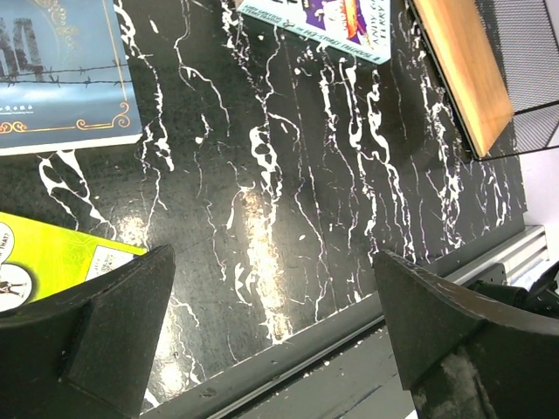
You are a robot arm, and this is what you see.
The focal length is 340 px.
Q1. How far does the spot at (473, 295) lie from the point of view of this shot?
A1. The spot at (473, 295) sits 9.4cm from the camera.

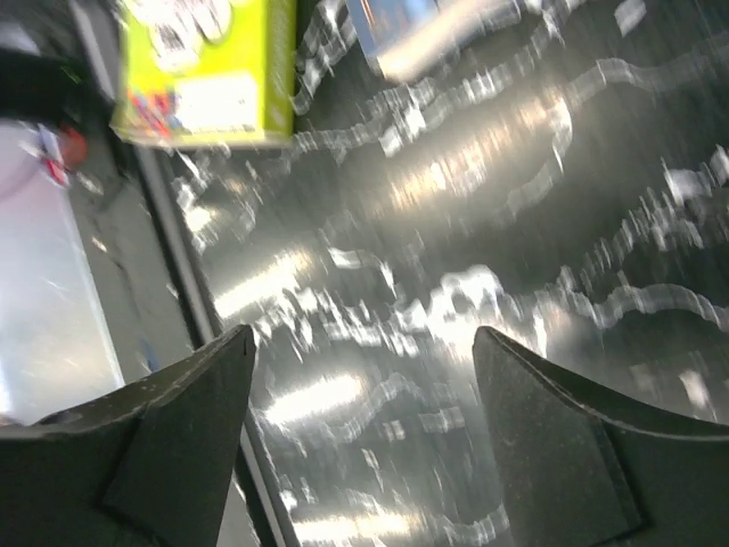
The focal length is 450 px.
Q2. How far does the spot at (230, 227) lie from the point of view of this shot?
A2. The spot at (230, 227) sits 30.6cm from the camera.

